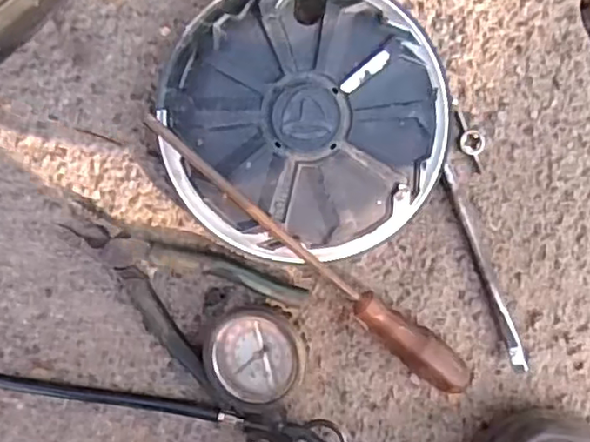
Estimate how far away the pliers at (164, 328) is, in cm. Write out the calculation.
Edges: (70, 231), (307, 289)
True size across the view: about 18.1 cm
Size in the image = sqrt((307 - 70)^2 + (289 - 231)^2) = 244 px
Focal length: about 640 px
Distance from the camera = focal length * true size / size in the image = 640 * 18.1 / 244 = 47.5 cm
